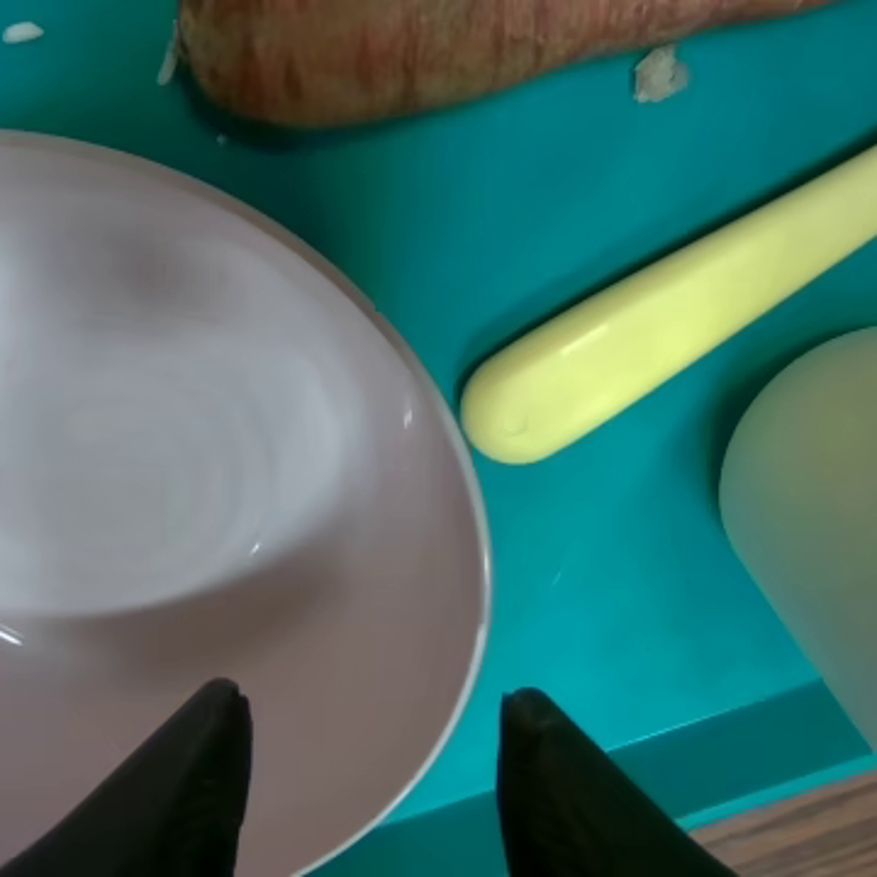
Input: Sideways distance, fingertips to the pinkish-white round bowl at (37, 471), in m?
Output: Best guess: 0.057 meters to the left.
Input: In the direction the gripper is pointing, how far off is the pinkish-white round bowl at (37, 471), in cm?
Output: Around 4.7 centimeters to go.
